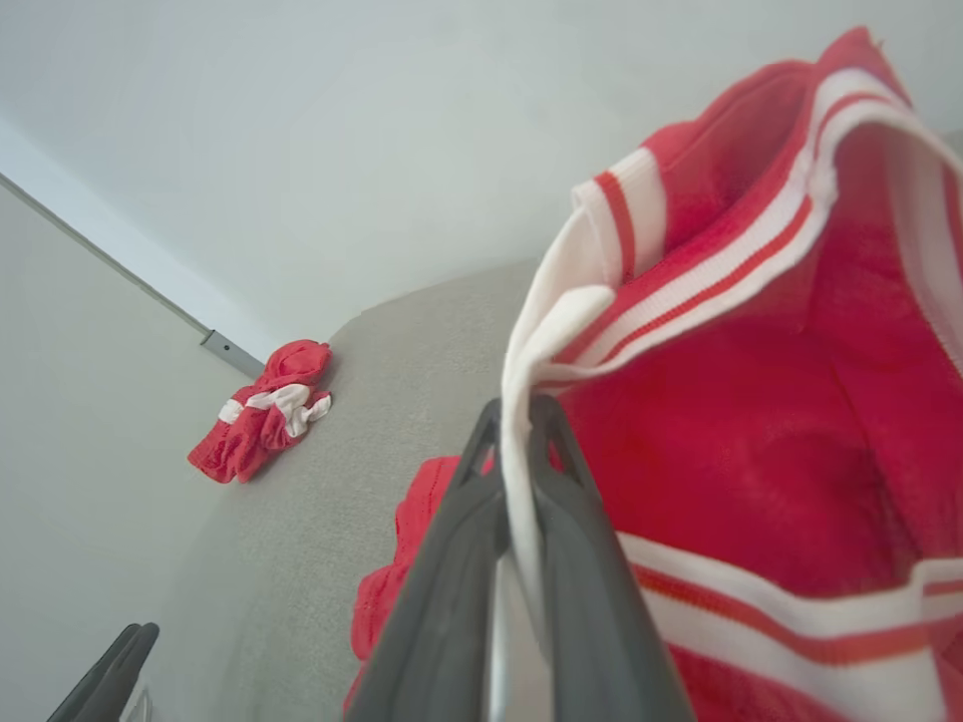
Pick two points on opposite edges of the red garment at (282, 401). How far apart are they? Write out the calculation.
True size ≈ 18.7 cm
Edges: (210, 477), (330, 351)
Apparent size = √((330 − 210)² + (477 − 351)²) = 174 px
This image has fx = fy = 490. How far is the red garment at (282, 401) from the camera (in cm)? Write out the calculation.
Distance from the camera = focal length × true size ÷ apparent size = 490 × 18.7 ÷ 174 = 52.7 cm
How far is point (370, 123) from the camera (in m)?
0.596
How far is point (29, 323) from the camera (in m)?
0.842
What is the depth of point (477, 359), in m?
0.400
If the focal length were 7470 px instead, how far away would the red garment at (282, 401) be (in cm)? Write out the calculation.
Distance from the camera = focal length × true size ÷ apparent size = 7470 × 18.7 ÷ 174 = 802.8 cm
